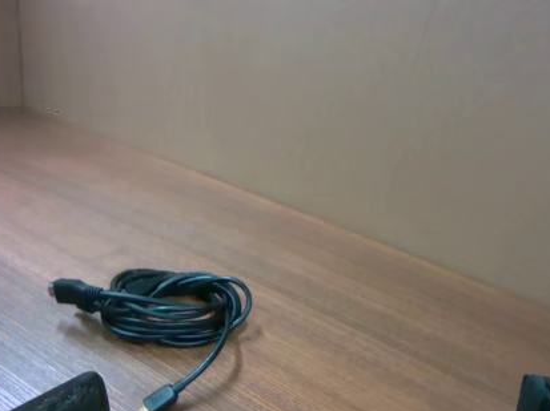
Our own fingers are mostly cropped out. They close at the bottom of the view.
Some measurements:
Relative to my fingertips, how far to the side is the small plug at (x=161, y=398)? 113 millimetres to the left.
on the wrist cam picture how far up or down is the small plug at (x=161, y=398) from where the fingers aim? 160 millimetres down.
